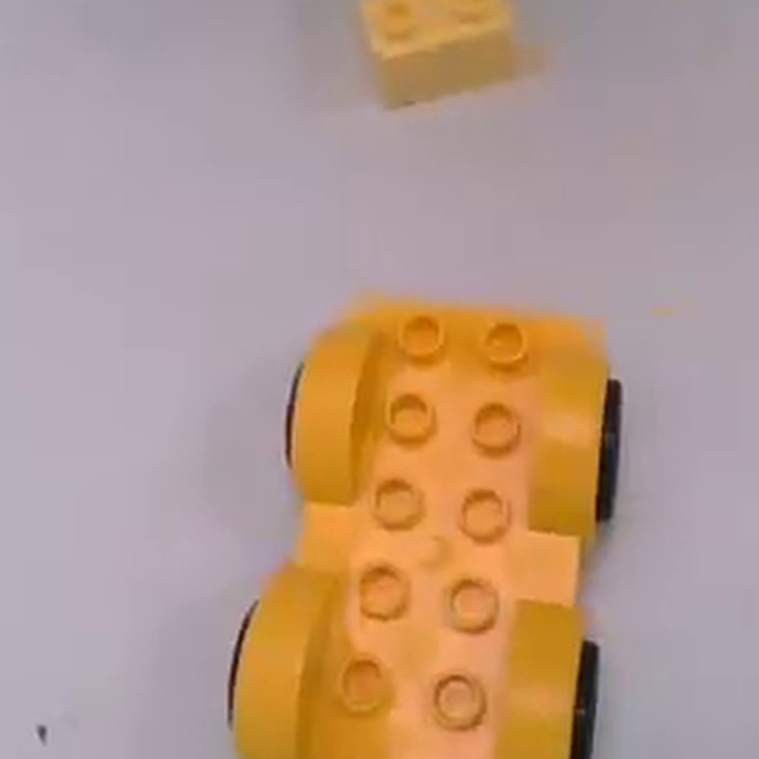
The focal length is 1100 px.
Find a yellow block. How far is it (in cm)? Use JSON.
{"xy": [417, 664], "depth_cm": 18.7}
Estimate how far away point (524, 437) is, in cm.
20.1
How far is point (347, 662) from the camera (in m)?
0.186
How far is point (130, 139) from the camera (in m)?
0.271
